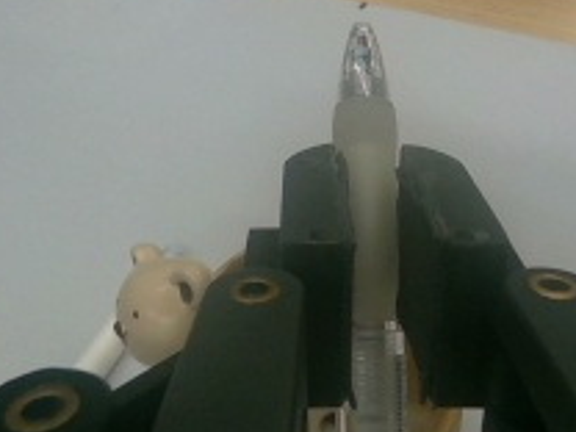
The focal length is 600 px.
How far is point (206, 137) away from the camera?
1.006ft

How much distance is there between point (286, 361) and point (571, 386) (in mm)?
28

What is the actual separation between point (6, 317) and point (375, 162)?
222 mm

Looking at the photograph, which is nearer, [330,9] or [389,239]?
[389,239]

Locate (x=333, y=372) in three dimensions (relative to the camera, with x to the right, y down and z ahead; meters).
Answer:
(0.006, 0.021, 0.080)

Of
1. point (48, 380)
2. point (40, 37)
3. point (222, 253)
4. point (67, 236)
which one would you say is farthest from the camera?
point (40, 37)

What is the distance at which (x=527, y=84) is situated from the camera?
29.0cm

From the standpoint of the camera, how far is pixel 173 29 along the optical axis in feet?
1.185

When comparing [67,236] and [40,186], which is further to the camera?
[40,186]

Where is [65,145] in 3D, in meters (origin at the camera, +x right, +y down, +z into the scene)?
(-0.115, -0.037, 0.320)

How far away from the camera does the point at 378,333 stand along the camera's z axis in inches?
3.64

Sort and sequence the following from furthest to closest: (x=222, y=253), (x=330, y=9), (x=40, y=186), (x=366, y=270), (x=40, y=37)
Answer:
(x=40, y=37) → (x=330, y=9) → (x=40, y=186) → (x=222, y=253) → (x=366, y=270)

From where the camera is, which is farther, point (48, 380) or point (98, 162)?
point (98, 162)

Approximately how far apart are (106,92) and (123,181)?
2.66 inches

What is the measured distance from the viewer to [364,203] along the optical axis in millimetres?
95

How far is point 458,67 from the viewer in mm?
304

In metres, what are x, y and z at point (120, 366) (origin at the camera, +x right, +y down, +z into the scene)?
(-0.065, 0.059, 0.241)

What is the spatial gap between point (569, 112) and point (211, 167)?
173mm

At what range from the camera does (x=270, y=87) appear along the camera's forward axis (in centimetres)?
32.0

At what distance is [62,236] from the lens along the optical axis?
286 millimetres

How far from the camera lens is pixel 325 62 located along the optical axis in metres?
0.323

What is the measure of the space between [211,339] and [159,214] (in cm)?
22.3

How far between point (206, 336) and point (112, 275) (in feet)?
0.700
